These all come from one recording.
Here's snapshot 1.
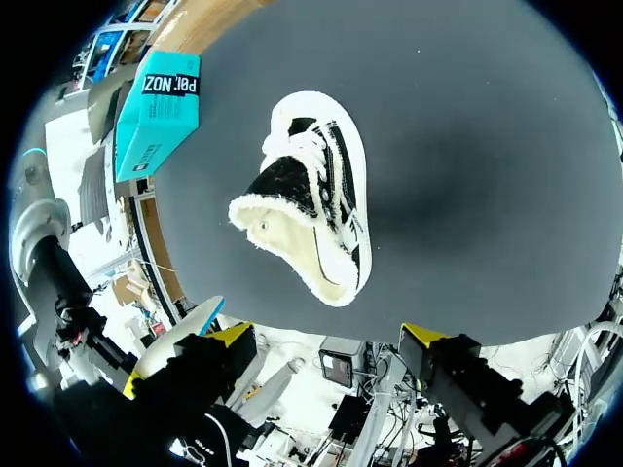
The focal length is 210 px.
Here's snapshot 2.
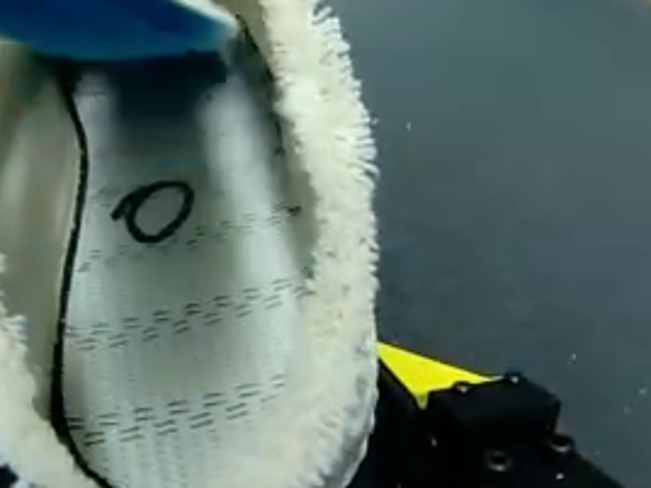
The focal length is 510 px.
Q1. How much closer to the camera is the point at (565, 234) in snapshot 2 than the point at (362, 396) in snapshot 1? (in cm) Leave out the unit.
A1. 87.0

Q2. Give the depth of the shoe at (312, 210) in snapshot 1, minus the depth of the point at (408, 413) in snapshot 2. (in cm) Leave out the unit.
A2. 6.4

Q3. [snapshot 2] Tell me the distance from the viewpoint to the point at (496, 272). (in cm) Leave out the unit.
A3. 14.8

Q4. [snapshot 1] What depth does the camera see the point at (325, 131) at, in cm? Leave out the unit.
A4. 17.7

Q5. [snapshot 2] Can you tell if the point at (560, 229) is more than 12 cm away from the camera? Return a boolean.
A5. true

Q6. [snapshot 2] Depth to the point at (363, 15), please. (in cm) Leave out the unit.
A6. 27.6

